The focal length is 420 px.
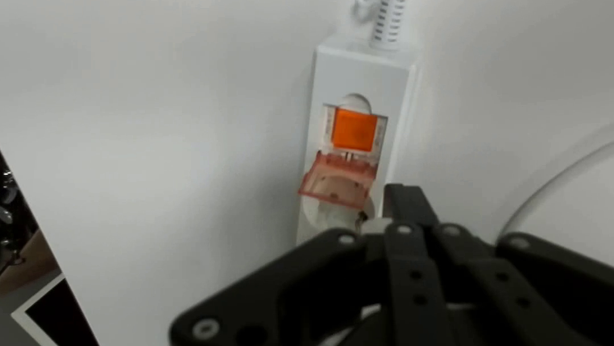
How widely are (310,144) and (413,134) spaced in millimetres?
63

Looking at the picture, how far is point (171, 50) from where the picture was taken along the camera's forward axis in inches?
10.33

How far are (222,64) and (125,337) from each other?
304 mm

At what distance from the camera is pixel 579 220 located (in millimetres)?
227

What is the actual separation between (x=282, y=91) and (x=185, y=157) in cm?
9.3

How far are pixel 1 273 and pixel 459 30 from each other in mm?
987

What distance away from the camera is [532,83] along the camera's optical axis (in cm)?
20.5

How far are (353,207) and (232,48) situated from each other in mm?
119

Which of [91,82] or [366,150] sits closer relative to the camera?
[366,150]

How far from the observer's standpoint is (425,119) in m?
0.231

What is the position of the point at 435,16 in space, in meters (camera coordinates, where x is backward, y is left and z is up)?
(-0.206, -0.065, 0.079)

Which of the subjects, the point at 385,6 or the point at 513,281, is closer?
the point at 513,281

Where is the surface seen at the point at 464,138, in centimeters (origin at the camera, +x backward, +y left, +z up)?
(-22.8, -8.8, 2.0)

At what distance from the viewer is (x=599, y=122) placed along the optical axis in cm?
20.2

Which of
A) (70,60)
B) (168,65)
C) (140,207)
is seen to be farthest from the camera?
(140,207)

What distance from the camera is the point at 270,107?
25.9cm

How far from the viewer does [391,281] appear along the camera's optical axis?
0.095m

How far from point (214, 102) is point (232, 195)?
0.068 m

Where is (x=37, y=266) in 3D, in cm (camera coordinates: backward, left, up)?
(-89.9, 55.6, -19.3)

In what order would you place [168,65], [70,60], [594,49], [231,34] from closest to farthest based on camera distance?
[594,49], [231,34], [168,65], [70,60]

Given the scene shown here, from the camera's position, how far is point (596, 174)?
0.213 metres

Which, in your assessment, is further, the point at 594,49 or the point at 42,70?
the point at 42,70

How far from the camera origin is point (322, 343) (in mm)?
114
